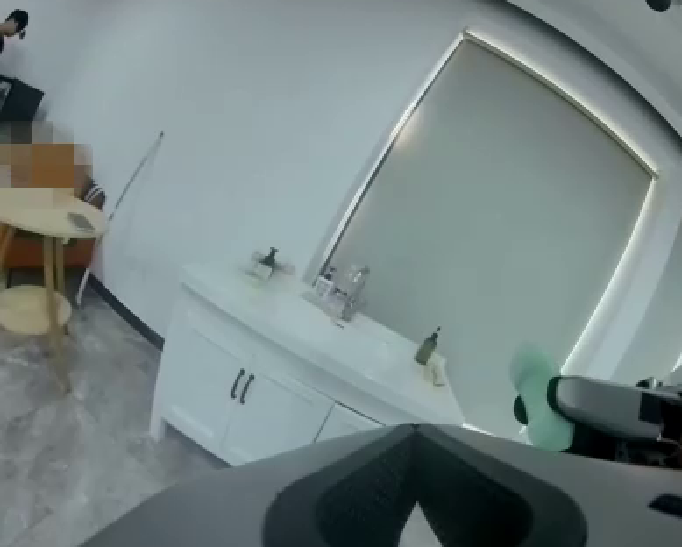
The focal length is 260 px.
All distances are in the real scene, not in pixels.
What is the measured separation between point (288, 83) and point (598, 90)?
189.4 centimetres

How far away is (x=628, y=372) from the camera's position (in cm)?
100.4

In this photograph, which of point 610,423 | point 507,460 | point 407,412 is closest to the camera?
point 507,460

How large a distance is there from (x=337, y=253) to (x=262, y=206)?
0.450 meters

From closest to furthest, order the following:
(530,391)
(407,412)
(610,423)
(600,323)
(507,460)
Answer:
(507,460), (610,423), (530,391), (407,412), (600,323)

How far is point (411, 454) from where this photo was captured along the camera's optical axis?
88 mm

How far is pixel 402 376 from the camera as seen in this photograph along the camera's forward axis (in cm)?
88.1

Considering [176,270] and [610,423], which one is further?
[176,270]

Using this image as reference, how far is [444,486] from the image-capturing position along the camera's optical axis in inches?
2.78

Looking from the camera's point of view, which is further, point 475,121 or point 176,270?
point 176,270

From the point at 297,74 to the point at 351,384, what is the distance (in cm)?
152.9

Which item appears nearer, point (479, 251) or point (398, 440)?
point (398, 440)

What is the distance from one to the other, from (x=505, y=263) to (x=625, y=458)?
53.81 inches

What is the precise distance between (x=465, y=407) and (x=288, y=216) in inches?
56.35

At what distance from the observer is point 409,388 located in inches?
31.40

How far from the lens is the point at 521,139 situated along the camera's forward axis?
1.199m

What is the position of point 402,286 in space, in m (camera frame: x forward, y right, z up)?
(1.368, 0.318, -0.068)

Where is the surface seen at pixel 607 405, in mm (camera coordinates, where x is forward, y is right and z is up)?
(90, 148, -77)

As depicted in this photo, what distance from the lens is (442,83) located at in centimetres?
129.2

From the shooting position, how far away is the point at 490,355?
1.274m

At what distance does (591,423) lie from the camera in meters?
0.092

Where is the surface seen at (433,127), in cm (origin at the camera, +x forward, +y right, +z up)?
(131.2, 46.9, 82.3)

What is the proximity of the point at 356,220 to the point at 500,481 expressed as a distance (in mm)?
1416
